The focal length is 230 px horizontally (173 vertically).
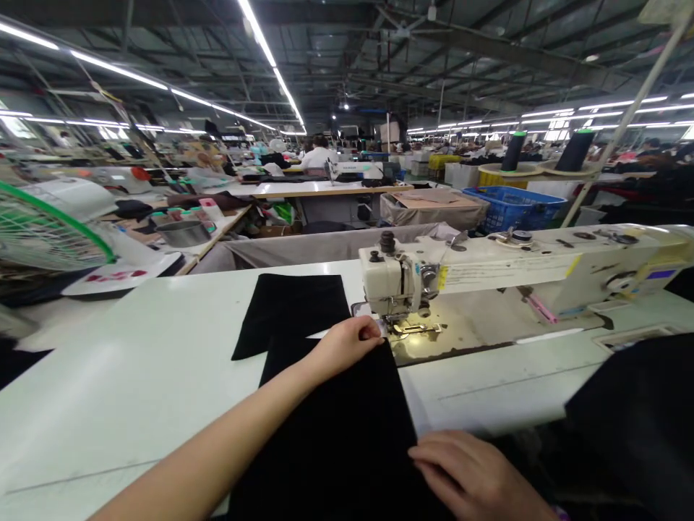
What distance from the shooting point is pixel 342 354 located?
0.32 metres

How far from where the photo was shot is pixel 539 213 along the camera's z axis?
1.27 meters

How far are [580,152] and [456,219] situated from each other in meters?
0.89

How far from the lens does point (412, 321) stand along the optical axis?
16.50 inches

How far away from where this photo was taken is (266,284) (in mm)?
565

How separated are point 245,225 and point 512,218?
1.81 m

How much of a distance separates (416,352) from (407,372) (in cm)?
4.2

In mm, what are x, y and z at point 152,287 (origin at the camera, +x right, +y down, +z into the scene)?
(-489, 94, 712)

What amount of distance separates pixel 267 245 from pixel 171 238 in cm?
33.2

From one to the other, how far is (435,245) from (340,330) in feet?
0.72

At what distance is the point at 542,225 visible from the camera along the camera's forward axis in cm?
143.6

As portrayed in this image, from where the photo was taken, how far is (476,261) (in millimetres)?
257

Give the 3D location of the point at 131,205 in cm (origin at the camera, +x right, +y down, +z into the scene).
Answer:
(-111.2, -38.8, 147.6)

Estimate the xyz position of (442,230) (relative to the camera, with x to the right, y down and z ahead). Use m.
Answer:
(0.455, -0.193, 1.011)

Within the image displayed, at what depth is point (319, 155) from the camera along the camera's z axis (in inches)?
103.94

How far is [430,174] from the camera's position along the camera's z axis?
585.6cm

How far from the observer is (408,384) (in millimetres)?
313

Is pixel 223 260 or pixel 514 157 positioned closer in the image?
pixel 514 157

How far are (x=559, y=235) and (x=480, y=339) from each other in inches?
10.45
